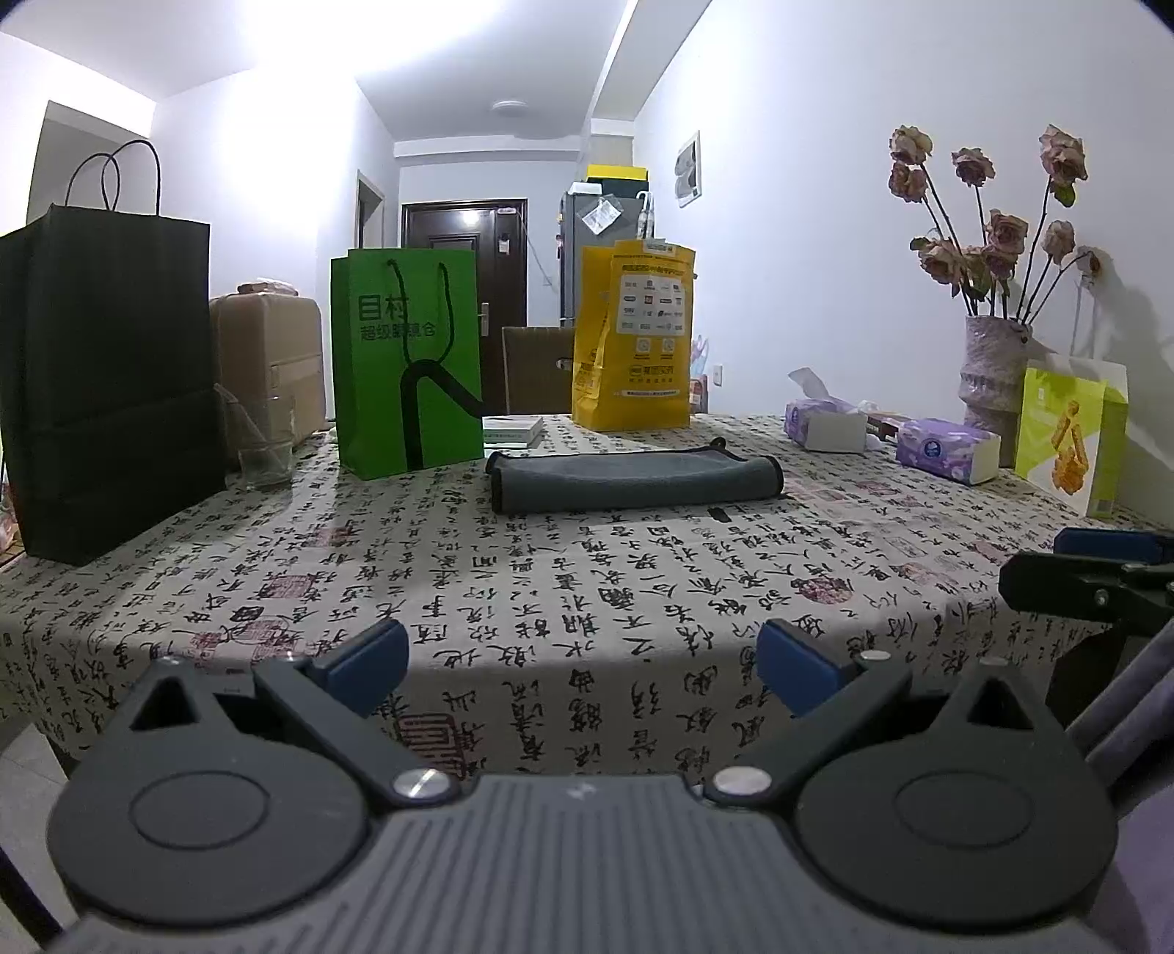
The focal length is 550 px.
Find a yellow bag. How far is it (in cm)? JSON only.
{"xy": [633, 323], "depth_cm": 81.5}
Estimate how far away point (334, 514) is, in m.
0.49
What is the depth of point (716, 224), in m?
2.15
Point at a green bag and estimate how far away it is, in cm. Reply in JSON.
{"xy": [405, 329], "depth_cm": 59.5}
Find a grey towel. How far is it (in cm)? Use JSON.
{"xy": [706, 475], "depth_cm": 52.5}
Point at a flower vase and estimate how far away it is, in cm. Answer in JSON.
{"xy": [996, 343], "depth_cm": 65.2}
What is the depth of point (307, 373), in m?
0.76
